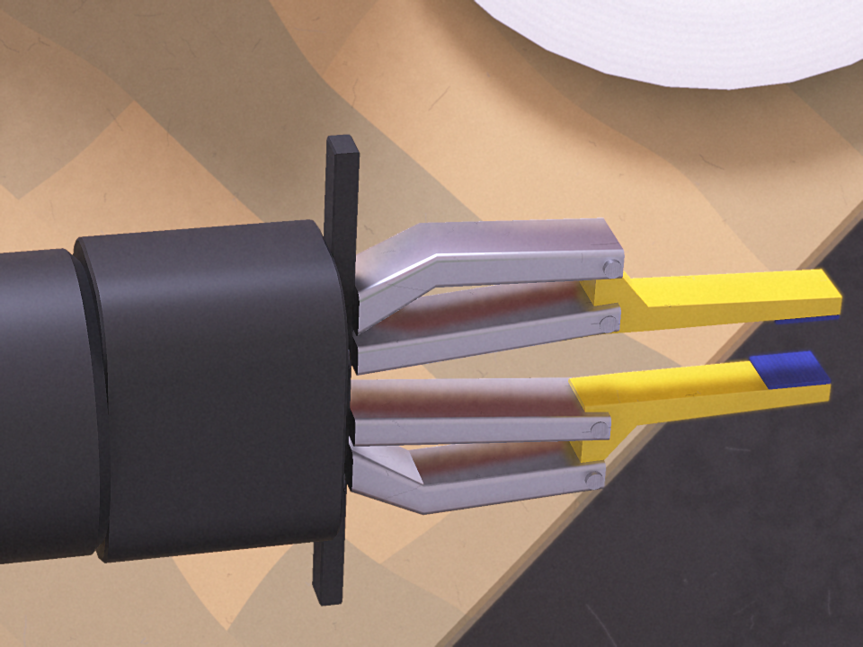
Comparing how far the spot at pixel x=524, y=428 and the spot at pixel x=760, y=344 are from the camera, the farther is the spot at pixel x=760, y=344.
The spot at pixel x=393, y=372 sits 96.6 cm from the camera.
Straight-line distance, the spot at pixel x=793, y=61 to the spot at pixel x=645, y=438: 13.0 cm.
